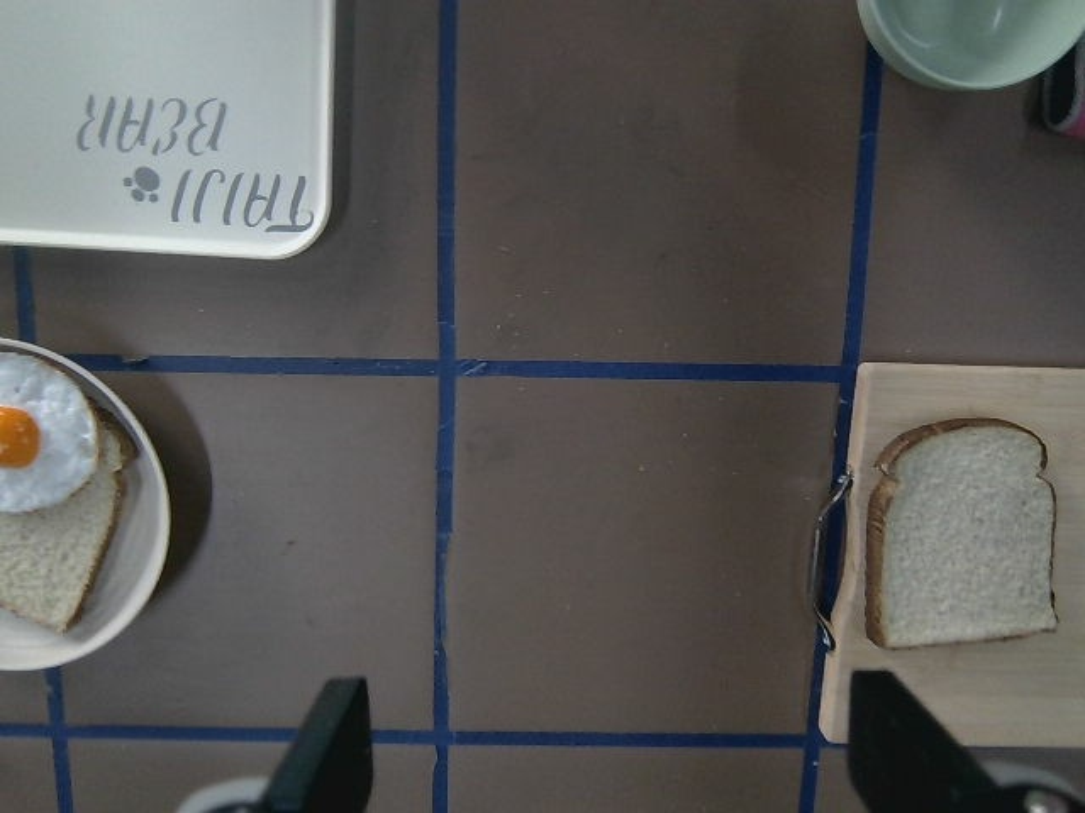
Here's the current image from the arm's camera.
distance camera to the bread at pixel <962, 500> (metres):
0.448
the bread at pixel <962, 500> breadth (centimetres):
10.6
